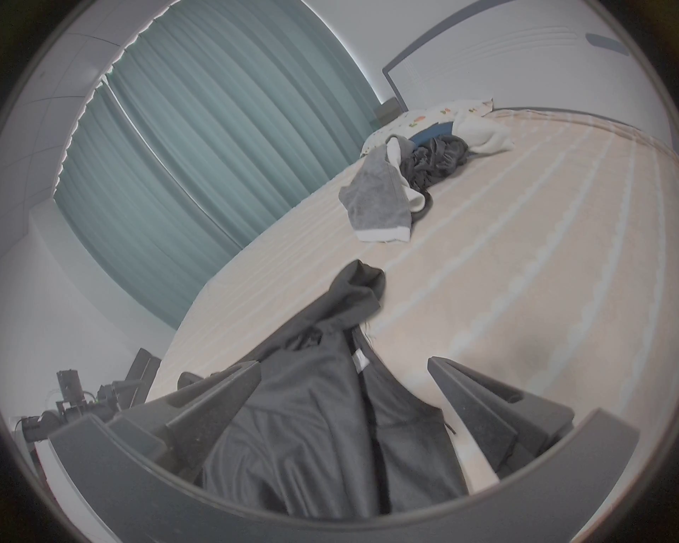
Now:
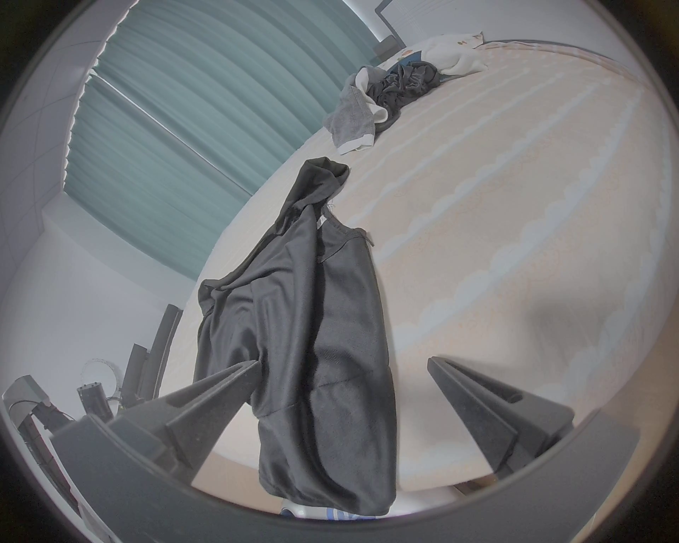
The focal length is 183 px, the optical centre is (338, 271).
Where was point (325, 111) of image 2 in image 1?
[324, 172]
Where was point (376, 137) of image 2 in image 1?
[411, 230]
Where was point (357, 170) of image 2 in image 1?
[397, 282]
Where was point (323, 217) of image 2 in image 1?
[361, 355]
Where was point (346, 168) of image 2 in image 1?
[381, 273]
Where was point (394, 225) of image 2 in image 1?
hidden
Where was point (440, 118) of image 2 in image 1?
[494, 222]
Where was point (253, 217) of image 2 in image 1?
[244, 288]
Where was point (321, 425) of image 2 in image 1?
out of view
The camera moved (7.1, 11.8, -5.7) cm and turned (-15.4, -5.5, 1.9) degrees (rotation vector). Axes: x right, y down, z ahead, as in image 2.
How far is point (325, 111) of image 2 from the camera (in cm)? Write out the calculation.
Same point in image 1: (324, 172)
Lens distortion: too large to triangulate
Depth ≈ 116.6 cm
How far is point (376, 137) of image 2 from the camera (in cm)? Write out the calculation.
Same point in image 1: (411, 230)
Lens distortion: too large to triangulate
Depth ≈ 31.9 cm
